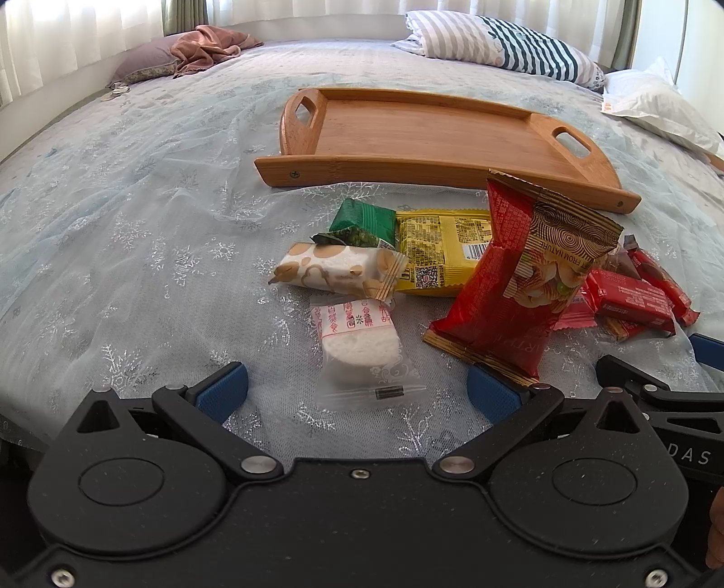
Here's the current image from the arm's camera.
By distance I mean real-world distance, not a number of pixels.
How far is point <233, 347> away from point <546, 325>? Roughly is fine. 0.14 metres
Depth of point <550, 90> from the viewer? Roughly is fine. 0.80 metres
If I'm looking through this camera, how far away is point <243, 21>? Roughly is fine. 1.24 metres
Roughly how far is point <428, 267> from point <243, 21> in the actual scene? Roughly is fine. 1.81 metres
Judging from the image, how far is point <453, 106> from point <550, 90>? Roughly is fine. 0.68 metres
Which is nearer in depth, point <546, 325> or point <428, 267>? Point <546, 325>
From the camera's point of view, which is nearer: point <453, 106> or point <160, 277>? Point <160, 277>
